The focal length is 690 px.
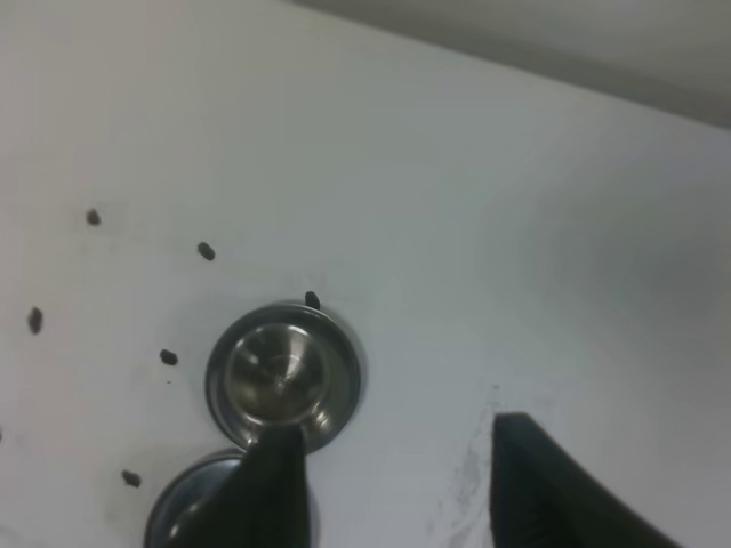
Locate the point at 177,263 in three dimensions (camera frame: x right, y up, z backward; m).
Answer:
(-0.120, 0.010, -0.445)

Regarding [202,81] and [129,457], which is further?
[202,81]

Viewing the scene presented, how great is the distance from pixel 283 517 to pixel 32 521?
371 millimetres

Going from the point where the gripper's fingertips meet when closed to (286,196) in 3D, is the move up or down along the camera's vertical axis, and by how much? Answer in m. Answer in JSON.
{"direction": "up", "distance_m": 0.085}

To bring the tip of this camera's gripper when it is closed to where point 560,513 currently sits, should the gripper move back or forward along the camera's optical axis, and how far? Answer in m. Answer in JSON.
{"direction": "back", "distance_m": 0.035}

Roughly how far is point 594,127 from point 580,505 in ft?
1.434

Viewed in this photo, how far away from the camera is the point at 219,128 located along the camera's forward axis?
18.58 inches

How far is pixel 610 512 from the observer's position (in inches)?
3.35

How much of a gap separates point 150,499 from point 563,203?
1.052ft

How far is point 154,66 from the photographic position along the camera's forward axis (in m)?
0.483

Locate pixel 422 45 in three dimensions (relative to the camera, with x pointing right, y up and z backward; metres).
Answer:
(0.042, 0.167, -0.496)

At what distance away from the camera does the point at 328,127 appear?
47.5 cm

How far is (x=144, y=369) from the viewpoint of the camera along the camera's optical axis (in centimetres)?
42.6

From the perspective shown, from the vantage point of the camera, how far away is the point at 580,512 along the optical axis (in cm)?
8.4

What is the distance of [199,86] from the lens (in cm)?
48.0

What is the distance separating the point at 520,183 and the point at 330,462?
0.223 meters

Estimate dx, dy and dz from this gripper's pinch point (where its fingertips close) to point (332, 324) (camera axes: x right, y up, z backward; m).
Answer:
(-0.023, 0.002, -0.306)

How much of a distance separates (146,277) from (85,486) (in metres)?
0.130

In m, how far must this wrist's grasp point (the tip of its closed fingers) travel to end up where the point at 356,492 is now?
0.307

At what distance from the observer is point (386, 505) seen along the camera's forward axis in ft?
1.343

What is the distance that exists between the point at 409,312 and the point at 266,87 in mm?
187

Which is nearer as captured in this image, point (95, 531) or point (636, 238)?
point (95, 531)

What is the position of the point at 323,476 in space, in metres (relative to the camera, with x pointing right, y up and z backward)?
(-0.024, -0.118, -0.413)

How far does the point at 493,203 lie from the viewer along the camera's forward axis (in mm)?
463

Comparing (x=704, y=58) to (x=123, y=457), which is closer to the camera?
(x=123, y=457)
